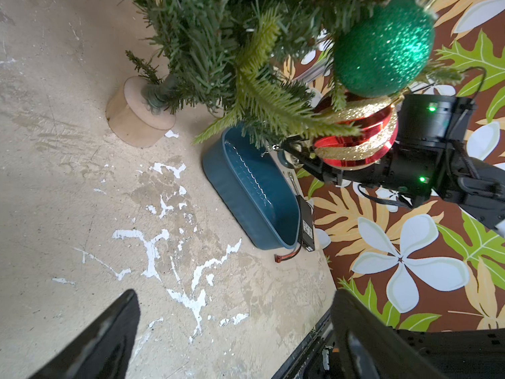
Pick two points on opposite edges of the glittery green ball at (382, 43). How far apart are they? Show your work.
Physical size ~ 4.8 cm
Edges: (363, 20), (412, 79)
Size in pixels = sqrt((412 - 363)**2 + (79 - 20)**2) = 77 px
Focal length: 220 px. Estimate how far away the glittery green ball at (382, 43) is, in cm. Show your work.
Depth = focal length * physical size / size in pixels = 220 * 4.8 / 77 = 13.7 cm
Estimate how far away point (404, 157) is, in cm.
30.5
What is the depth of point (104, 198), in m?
0.251
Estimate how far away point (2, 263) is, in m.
0.173
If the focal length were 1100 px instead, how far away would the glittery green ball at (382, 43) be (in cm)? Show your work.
Depth = focal length * physical size / size in pixels = 1100 * 4.8 / 77 = 68.6 cm
